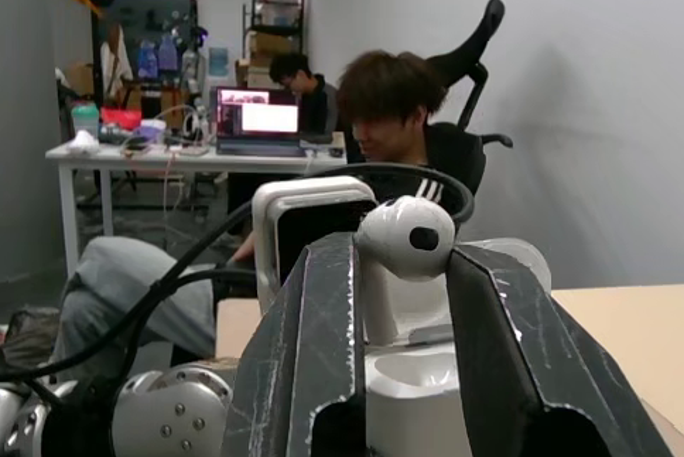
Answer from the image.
The earbud at (406,235) is how far from the camera?
=> About 9.8 cm.
How wide is the earbud at (406,235) where the fingers would close on it?
=> About 1.7 cm.
